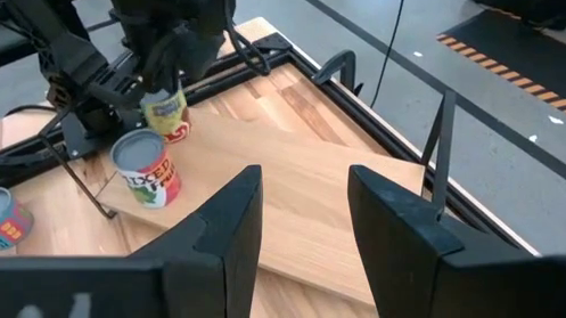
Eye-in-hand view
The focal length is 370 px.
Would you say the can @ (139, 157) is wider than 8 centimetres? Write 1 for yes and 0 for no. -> 0
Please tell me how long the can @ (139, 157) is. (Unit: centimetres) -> 10.3 centimetres
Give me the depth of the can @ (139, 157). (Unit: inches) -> 17.4 inches
